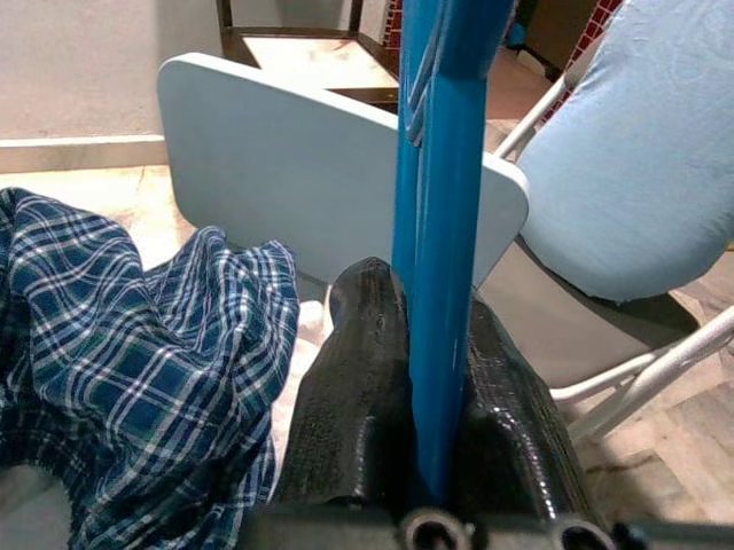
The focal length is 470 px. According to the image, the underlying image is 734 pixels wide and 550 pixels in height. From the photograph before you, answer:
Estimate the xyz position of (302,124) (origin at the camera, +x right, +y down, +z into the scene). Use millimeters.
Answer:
(-56, -127, 405)

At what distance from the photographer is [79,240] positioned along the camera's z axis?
255 mm

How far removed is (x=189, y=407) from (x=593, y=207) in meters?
0.579

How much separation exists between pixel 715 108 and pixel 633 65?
118mm

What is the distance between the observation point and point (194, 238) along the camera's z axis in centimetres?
29.9

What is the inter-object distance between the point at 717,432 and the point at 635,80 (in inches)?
32.90

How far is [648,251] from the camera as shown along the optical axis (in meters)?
0.572

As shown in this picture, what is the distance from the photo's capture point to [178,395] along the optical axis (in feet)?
0.614

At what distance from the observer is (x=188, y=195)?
0.494 meters

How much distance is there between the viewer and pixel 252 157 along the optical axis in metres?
0.439

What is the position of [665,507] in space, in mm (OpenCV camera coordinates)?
(561, 444, 879)

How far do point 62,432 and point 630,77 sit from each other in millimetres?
685

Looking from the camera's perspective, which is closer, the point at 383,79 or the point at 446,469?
the point at 446,469

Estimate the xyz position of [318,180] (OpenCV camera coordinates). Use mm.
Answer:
(-44, -82, 428)

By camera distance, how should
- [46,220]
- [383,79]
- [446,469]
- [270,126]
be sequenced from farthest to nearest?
[383,79] → [270,126] → [46,220] → [446,469]

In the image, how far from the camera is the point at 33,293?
221 millimetres

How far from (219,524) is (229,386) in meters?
0.056

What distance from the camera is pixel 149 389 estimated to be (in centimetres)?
19.0

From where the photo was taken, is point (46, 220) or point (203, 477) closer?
point (203, 477)

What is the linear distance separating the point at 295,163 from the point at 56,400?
0.933ft

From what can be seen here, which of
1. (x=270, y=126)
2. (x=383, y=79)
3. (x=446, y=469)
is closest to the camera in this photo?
(x=446, y=469)

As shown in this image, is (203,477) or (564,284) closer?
(203,477)

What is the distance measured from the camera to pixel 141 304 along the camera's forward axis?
0.223 m
